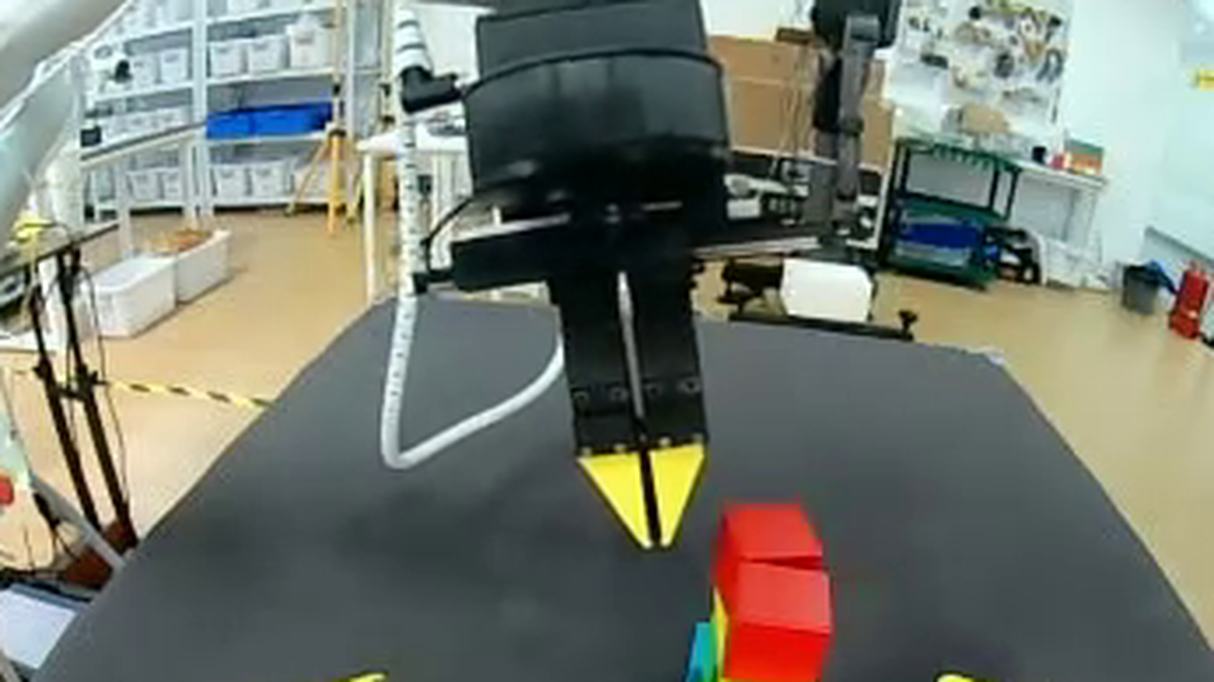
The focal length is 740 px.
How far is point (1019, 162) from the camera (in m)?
3.881
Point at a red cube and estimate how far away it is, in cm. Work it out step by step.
Pixel: (774, 603)
Edges: (722, 627), (830, 627)
Apparent size = 830 - 722 = 108 px
Physical size ≈ 3.3 cm
Distance from the camera = focal length * physical size / apparent size = 740 * 3.3 / 108 = 22.6 cm
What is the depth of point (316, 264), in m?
3.222
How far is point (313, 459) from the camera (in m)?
0.468
